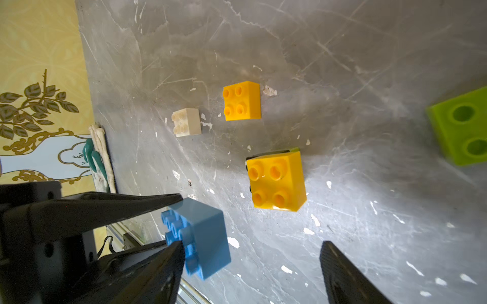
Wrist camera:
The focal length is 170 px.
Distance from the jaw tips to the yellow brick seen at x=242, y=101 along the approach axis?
10.2 cm
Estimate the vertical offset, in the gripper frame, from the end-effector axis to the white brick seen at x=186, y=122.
up 2.2 cm
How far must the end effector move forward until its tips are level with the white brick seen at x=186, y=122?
14.9 cm
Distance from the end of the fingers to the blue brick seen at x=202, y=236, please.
2.7 cm
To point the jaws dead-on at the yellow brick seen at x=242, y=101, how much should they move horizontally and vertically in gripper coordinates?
left 0.8 cm, up 5.6 cm
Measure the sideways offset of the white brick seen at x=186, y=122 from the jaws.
left 8.2 cm
